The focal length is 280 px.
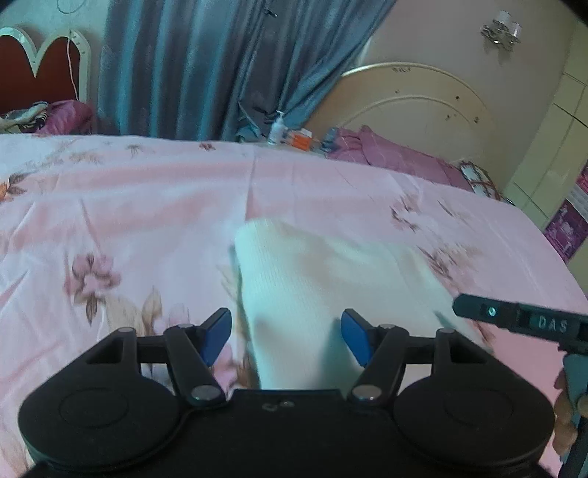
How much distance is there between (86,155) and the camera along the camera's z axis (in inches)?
10.71

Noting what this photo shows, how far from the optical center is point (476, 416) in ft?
0.14

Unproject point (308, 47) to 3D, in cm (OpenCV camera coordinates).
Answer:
(10.5, -101.3, 109.5)

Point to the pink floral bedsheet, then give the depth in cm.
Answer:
(129, 206), 23.7 cm

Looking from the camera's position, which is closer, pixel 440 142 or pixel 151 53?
pixel 151 53

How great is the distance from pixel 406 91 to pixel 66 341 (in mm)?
1755

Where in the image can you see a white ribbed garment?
[312, 291]

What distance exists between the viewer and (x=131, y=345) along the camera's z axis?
77 millimetres

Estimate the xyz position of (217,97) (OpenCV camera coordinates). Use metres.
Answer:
(-0.345, -0.747, 1.161)

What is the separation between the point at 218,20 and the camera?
2.935 feet

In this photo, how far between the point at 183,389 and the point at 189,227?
204 mm

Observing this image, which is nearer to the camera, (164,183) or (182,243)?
(182,243)

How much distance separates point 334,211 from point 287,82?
47.14 inches

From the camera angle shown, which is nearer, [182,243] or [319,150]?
[182,243]

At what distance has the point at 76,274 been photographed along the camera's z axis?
0.17 meters

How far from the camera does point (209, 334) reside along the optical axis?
11.2cm

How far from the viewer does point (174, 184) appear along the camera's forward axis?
0.28 meters

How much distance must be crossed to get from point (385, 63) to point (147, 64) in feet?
4.09

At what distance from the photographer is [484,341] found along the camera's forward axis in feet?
0.81
